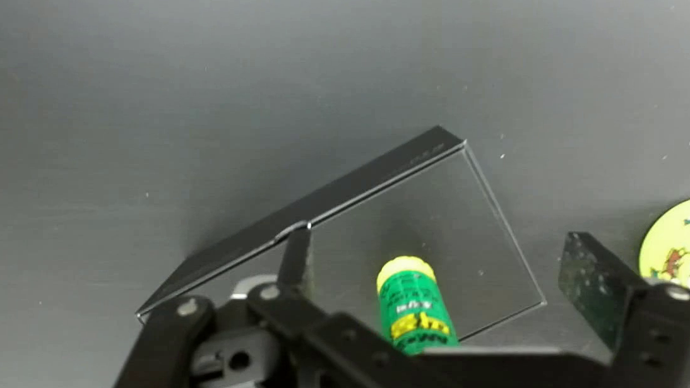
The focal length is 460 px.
Is the gap between the camera and the glue stick @ 415,308 smaller than 100 millimeters? Answer yes or no.

no

What's the straight distance from the glue stick @ 415,308 over to pixel 581,65? Use mm.

It comes to 197 millimeters.

How far away from the viewer does pixel 581,65 sit? Use mm.

Its depth is about 288 millimeters.

Which object, pixel 564,274 or pixel 214,9, has more distance to the camera?

That's pixel 214,9.

So how far away from us is pixel 335,1 in this picture? Use mm.

It's 284 millimeters away.

700 millimeters — is pixel 213,197 closer than that to the camera? Answer yes or no.

yes

Which is at less depth: pixel 108,105 or pixel 435,345?

Pixel 435,345 is closest.

I'm wondering how far pixel 213,197 is from pixel 435,345. Use mm.

About 198 millimeters apart.

